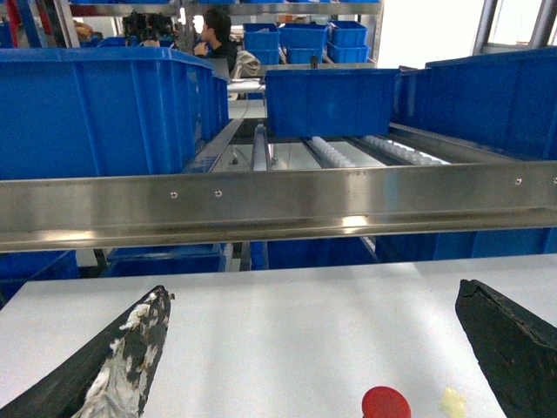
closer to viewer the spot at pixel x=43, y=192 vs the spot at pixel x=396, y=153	The spot at pixel x=43, y=192.
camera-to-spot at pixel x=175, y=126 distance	46.0 cm.
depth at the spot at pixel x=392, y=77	90.7 cm.
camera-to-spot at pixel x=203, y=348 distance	43.1 cm.
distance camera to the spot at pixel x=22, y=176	43.8 cm.
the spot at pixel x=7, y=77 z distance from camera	38.5 cm.
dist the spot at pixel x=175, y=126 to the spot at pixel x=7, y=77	18.1 cm.
